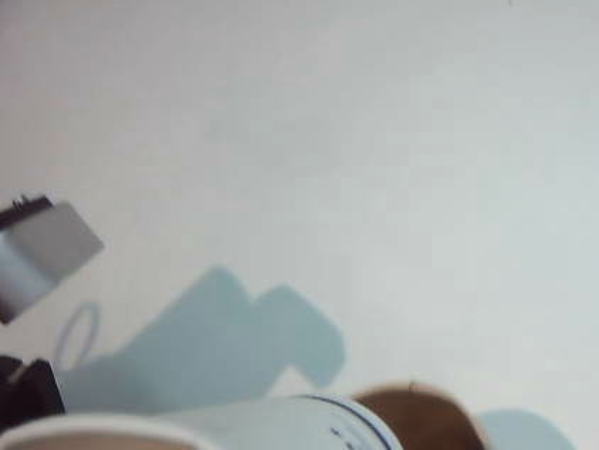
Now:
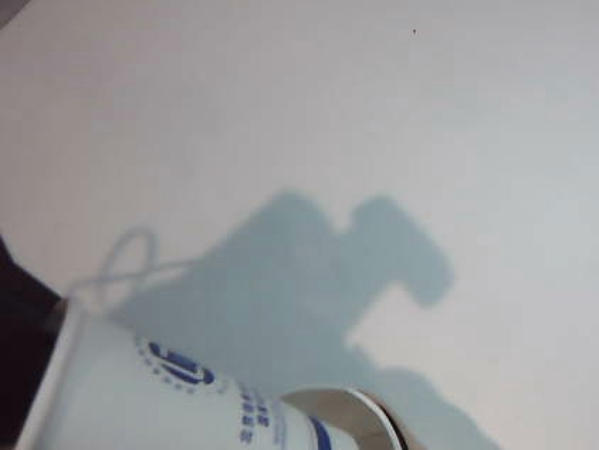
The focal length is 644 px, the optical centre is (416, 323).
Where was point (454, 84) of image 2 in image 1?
[554, 56]
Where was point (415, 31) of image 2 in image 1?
[511, 4]
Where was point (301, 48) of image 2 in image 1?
[387, 29]
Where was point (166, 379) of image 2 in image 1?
moved
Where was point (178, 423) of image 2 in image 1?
moved
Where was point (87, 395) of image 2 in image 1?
moved
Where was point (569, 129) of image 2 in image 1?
out of view
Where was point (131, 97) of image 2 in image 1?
[214, 87]
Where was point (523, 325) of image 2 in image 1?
out of view
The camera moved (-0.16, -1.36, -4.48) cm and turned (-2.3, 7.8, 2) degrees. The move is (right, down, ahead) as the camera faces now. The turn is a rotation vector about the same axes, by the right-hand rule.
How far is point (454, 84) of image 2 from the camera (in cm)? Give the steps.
In image 1: (554, 56)
Lens distortion: small
With the camera's turn undone = (554, 56) rotated by (2.3, -7.8, -2) degrees = (456, 27)
Shift in y = 27 - 84 = -57 px
Pixels from centre = 27 - 323 = -296 px
Depth = (focal length · move down - pixels from centre · move ahead) / shift = (644 · (-1.36) - (-296) · (-4.48)) / (-57) = (-875.84 - 1326.08) / (-57) = -2201.92 / (-57) = 38.6 cm
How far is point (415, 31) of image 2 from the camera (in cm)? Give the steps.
In image 1: (511, 4)
Lens distortion: small
With the camera's turn undone = (511, 4) rotated by (2.3, -7.8, -2) degrees = (412, -27)
Shift in y = -27 - 31 = -58 px
Pixels from centre = -27 - 323 = -350 px
Depth = (focal length · move down - pixels from centre · move ahead) / shift = (644 · (-1.36) - (-350) · (-4.48)) / (-58) = (-875.84 - 1568) / (-58) = -2443.84 / (-58) = 42.1 cm
